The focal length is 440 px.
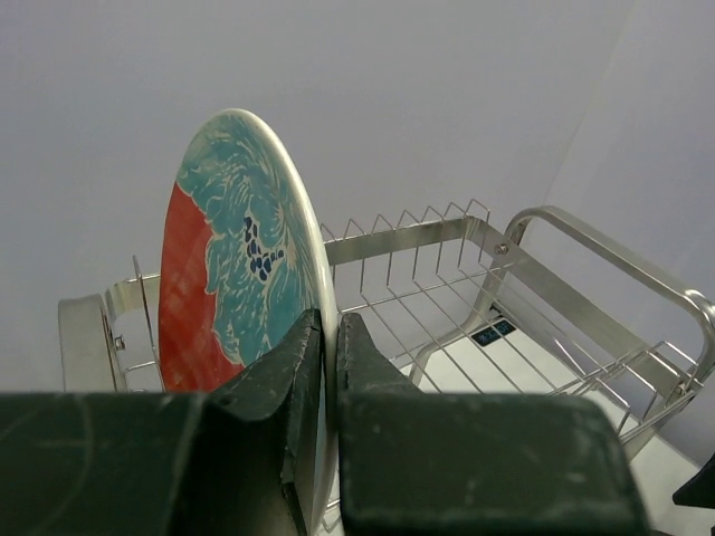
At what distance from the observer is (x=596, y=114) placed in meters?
0.722

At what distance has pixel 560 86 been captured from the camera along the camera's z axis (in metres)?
0.646

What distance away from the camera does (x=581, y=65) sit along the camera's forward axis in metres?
0.648

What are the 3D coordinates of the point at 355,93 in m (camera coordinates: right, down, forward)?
(0.007, -0.186, 0.454)

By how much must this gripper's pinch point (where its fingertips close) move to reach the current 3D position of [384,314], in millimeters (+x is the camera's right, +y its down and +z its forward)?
(65, 54, 588)

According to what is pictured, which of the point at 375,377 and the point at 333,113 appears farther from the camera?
the point at 333,113

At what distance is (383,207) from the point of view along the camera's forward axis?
57.5 cm

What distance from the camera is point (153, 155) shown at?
1.213ft

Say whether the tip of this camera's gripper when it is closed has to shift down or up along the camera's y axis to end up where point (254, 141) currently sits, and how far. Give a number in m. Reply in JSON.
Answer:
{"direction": "up", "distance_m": 0.071}

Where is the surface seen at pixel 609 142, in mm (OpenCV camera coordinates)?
(430, -214, 716)

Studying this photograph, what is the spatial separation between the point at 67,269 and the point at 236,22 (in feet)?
0.832

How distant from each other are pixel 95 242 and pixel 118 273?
0.130ft

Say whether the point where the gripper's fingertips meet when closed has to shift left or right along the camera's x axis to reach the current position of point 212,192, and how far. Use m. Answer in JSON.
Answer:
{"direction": "left", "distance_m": 0.065}

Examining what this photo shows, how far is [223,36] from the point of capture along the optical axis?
35.3 cm

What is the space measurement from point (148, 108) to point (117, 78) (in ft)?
0.098

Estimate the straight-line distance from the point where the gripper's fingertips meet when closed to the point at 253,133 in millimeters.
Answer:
86

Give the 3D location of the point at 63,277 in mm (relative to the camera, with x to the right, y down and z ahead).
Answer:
(-251, 5, 381)

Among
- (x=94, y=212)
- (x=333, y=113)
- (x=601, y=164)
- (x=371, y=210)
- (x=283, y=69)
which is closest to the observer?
(x=94, y=212)

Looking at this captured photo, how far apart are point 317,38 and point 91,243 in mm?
273

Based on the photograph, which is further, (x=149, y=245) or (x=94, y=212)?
(x=149, y=245)

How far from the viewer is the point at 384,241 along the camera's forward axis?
16.83 inches

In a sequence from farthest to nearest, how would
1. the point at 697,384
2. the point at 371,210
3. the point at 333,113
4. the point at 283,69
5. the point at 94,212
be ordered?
the point at 371,210 > the point at 333,113 > the point at 283,69 > the point at 94,212 > the point at 697,384

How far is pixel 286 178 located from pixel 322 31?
1.002 ft

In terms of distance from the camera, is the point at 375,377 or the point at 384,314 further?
the point at 384,314

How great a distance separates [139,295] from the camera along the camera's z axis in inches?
12.06

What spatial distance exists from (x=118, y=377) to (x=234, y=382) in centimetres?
14.9

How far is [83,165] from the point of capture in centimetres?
34.2
